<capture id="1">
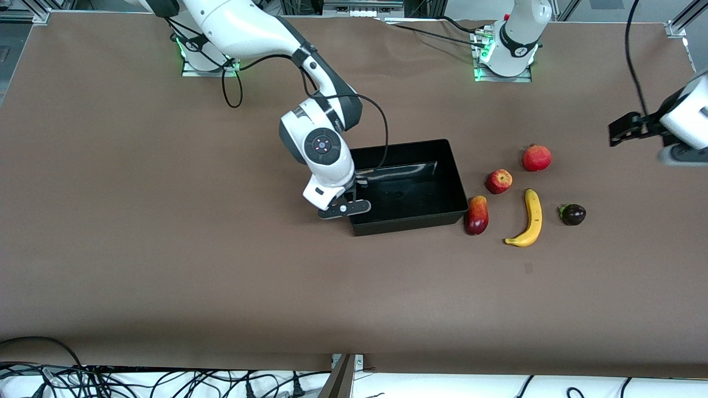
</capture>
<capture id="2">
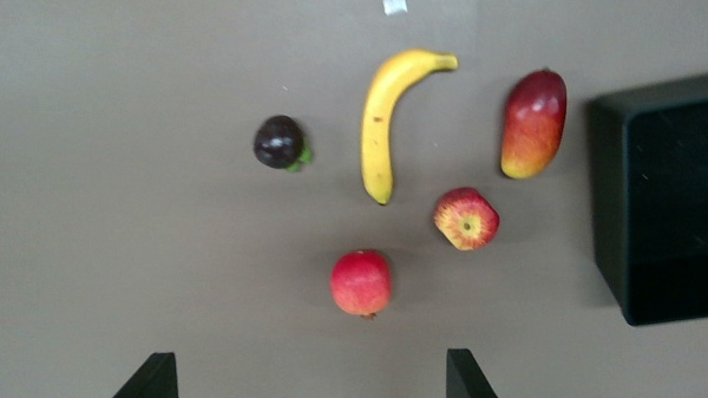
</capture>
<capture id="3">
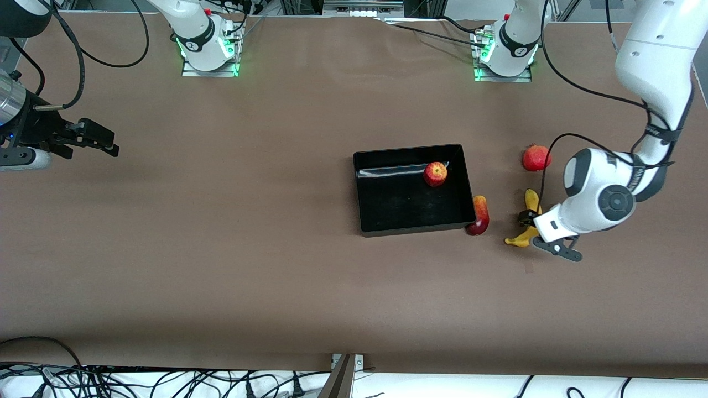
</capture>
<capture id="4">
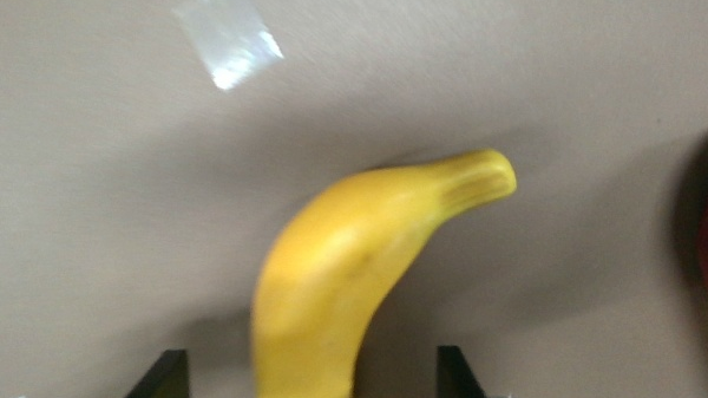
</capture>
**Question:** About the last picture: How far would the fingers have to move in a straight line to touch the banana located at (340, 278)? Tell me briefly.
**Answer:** roughly 1.8 inches

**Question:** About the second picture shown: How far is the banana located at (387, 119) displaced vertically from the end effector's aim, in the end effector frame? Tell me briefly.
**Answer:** Shift 4.3 inches up to line up.

